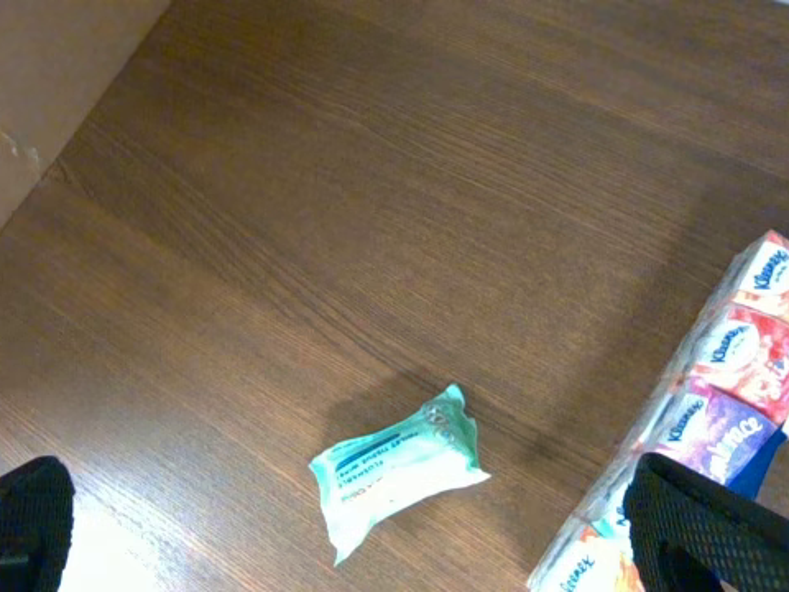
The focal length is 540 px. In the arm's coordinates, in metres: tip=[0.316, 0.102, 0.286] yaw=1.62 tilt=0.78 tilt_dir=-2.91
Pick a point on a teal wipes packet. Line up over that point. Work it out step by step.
Teal wipes packet: at (390, 467)
Spot straight below the gripper: (440, 473)
Gap right in the picture ≈ -0.032 m
Gap up in the picture ≈ 0.004 m
Picture right, in the arm's axes = (cos(yaw), sin(yaw)) = (cos(1.62), sin(1.62)) = (-0.049, 0.999)
Picture up, in the arm's axes = (-sin(yaw), cos(yaw)) = (-0.999, -0.049)
Move = gap right × picture right + gap up × picture up = -0.032 × (-0.049, 0.999) + 0.004 × (-0.999, -0.049) = (-0.002, -0.032) m
New position = tip + move = (0.316, 0.102) + (-0.002, -0.032) = (0.314, 0.070) m
Distance to move = √((-0.002)² + (-0.032)²) = 0.032 m
Lined up already (within 0.02 m)? 0.032 ≥ 0.02, so no
